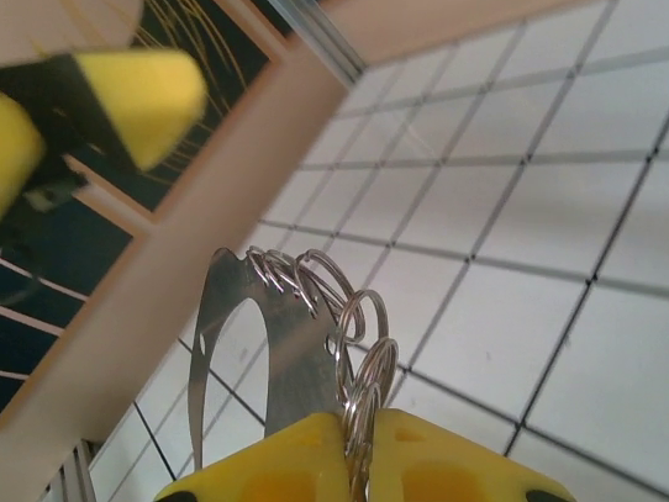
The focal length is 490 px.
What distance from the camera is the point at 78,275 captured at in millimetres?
680

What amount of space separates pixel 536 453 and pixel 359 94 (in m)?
0.600

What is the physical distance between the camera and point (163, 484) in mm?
494

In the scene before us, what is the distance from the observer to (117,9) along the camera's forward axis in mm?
670

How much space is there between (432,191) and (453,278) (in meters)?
0.117

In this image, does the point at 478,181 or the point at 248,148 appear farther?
the point at 248,148

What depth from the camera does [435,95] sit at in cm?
57.8

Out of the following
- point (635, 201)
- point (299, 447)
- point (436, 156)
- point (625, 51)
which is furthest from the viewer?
point (436, 156)

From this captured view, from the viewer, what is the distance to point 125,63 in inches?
8.56

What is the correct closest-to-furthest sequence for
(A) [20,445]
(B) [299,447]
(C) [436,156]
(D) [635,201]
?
1. (B) [299,447]
2. (D) [635,201]
3. (C) [436,156]
4. (A) [20,445]

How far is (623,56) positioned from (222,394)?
0.489 metres

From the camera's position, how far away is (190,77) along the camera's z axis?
0.709 ft

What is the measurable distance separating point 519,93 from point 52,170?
15.95 inches

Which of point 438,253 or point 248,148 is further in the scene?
point 248,148

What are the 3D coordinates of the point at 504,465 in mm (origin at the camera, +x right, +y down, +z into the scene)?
(24, 31, 68)

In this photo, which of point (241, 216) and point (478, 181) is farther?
point (241, 216)

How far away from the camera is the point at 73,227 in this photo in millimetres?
671

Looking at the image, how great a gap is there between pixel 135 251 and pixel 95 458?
0.284 meters

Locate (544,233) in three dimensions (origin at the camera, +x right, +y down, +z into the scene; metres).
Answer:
(0.151, -0.012, 0.345)

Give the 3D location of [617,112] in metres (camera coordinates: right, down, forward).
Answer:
(0.214, -0.105, 0.362)

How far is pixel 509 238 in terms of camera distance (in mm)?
366

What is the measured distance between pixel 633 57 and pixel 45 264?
70.7 cm

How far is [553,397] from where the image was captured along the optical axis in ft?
0.892
